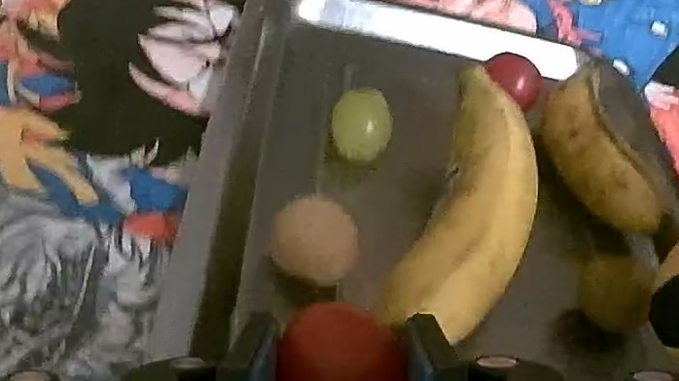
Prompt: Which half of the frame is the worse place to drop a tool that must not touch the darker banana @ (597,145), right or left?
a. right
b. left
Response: a

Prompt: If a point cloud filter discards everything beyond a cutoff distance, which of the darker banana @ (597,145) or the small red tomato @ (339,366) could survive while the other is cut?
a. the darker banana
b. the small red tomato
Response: b

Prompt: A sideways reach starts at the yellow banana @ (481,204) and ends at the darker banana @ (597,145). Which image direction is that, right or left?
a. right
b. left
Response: a

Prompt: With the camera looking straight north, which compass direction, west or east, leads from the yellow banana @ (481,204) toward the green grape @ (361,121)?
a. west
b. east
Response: a

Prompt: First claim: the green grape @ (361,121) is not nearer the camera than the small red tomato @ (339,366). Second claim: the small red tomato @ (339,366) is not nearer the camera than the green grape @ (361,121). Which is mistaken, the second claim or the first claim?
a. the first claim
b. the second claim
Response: b

